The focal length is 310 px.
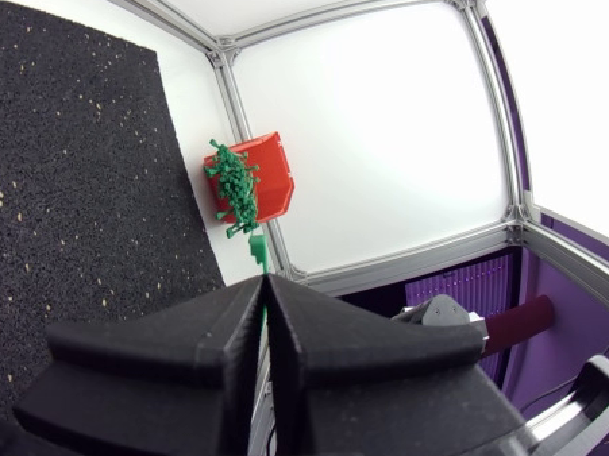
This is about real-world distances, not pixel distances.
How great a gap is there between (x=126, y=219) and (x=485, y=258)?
9.842ft

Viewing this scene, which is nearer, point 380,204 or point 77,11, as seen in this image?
point 77,11

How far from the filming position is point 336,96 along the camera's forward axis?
757mm

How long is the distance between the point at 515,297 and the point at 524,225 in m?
2.59

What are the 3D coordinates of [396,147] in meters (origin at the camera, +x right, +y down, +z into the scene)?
(0.253, -0.211, 0.786)

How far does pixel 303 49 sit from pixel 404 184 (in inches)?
18.11

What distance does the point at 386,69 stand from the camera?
724mm

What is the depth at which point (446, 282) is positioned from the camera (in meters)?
2.67

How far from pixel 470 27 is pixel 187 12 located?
2.517 feet

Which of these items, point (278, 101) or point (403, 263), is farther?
point (403, 263)

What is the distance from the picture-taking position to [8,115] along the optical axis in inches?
5.54

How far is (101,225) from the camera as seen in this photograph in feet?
0.81

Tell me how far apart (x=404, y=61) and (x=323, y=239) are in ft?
1.81

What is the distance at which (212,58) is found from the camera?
0.69 metres

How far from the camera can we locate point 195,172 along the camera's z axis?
0.49 meters

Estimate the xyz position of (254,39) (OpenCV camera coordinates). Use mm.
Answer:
(-122, -503, 701)

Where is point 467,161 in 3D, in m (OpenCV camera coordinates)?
(0.476, -0.178, 0.779)

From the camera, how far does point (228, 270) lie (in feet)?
1.77

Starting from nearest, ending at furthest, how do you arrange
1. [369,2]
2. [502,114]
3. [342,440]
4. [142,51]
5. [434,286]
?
[342,440], [142,51], [369,2], [502,114], [434,286]

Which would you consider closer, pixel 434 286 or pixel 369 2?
pixel 369 2

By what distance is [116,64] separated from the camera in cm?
29.2

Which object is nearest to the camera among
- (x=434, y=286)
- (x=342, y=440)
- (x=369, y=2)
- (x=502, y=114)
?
(x=342, y=440)

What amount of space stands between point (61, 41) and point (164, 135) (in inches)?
8.38
